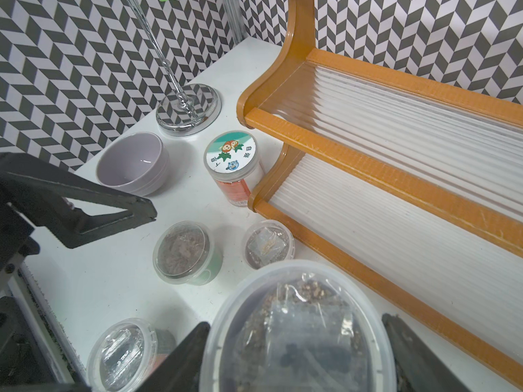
Query: tool tip to the seed container near (x=298, y=331), distance please
Result: Measured from the fingertips, the seed container near (x=298, y=331) is 0.5 inches away.
